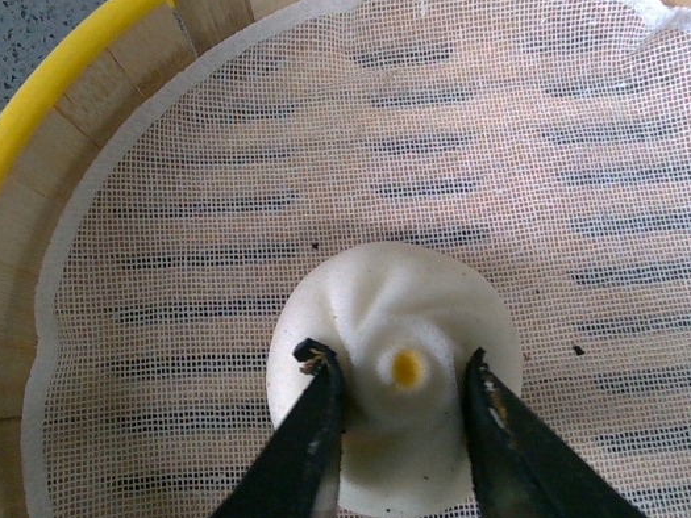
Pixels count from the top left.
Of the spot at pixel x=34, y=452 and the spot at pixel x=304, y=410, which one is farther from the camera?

The spot at pixel x=34, y=452

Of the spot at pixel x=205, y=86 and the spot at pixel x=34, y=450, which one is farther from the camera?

The spot at pixel x=205, y=86

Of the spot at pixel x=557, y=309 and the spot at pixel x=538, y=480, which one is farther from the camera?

The spot at pixel x=557, y=309

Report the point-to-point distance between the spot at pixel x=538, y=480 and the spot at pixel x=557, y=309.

Approximately 7.2 centimetres

